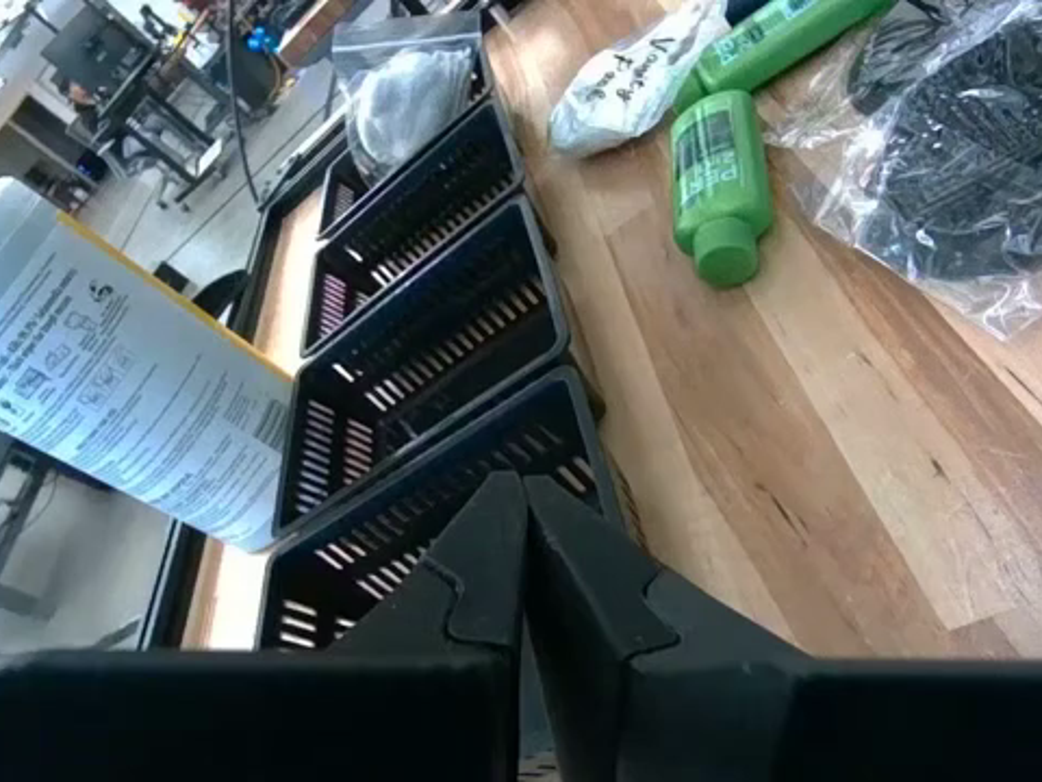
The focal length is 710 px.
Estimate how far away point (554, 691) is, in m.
0.083
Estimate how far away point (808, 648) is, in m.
0.185
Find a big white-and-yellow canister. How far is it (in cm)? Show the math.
Pixel: (87, 370)
Endpoints: (58, 459), (151, 277)
Size in pixels = √((151 - 58)² + (459 - 277)²) = 204 px
Physical size ≈ 10.0 cm
Distance = focal length × physical size / size in pixels = 710 × 10.0 / 204 = 34.8 cm
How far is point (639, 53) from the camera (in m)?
0.382
